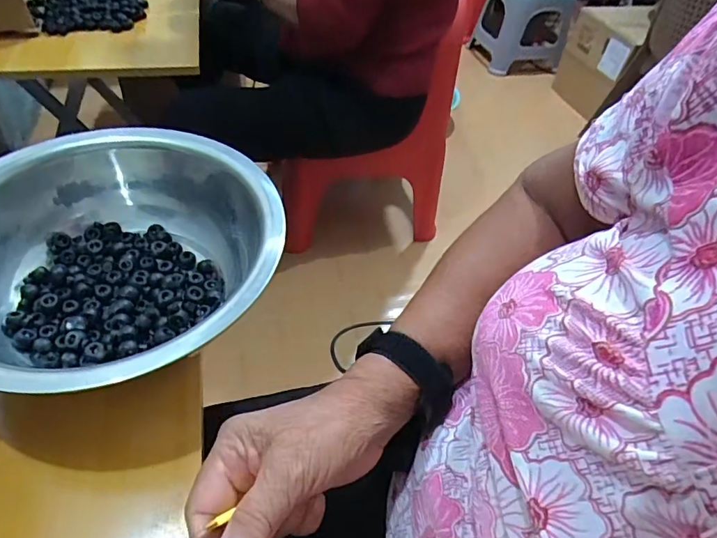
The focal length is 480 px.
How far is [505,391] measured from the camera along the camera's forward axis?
231mm

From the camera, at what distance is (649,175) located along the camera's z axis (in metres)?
0.225

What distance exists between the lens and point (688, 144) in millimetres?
208

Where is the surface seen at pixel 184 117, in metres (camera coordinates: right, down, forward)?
(-0.438, -0.379, 1.186)

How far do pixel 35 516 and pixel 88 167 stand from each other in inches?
12.31

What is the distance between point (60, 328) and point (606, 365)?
0.410 m

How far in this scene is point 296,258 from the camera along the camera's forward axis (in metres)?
1.144

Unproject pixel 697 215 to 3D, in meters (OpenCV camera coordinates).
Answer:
(0.128, -0.020, 0.196)

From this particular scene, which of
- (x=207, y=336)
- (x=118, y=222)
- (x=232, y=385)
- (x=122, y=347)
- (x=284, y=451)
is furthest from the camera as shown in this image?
(x=232, y=385)

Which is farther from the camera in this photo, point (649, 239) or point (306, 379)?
point (306, 379)

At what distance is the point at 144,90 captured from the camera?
1058mm

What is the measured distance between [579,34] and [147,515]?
1965 millimetres

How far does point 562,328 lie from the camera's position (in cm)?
21.9

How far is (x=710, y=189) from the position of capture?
198 mm

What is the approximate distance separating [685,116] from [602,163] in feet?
0.219

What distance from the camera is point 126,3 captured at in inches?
32.83

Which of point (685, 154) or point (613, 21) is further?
point (613, 21)

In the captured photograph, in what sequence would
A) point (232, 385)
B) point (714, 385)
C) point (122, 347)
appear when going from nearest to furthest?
point (714, 385) < point (122, 347) < point (232, 385)

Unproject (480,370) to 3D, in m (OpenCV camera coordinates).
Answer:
(0.062, 0.053, 0.258)

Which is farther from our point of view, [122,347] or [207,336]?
[122,347]

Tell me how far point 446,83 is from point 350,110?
0.222 meters

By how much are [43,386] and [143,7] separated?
2.698 ft

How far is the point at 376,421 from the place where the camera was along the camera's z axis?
0.914 ft
